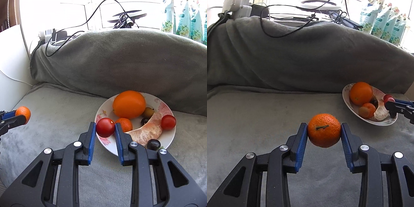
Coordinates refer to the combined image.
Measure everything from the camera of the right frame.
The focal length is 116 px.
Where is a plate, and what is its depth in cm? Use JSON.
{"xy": [369, 121], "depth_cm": 26.1}
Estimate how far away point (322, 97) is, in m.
0.328
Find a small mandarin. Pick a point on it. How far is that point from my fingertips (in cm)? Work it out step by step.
Where the fingertips would meet: at (323, 126), depth: about 13.1 cm
Small mandarin: at (324, 130), depth: about 10.4 cm
Forward = object depth - fingertip depth = 10.4 - 13.1 = -2.7 cm
Right of the fingertips: about 0.0 cm
Down from the fingertips: about -0.3 cm
Distance = sqrt(forward^2 + right^2 + down^2) = sqrt((-2.7)^2 + 0.0^2 + (-0.3)^2) = 2.7 cm
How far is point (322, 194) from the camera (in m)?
0.134
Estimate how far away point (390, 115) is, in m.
0.278
